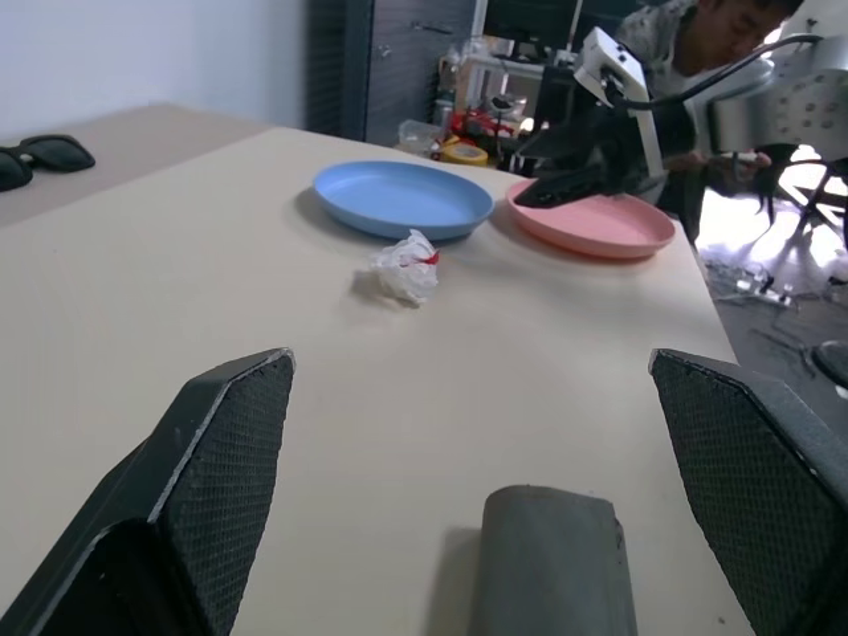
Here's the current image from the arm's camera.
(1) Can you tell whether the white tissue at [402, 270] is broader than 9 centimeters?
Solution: nope
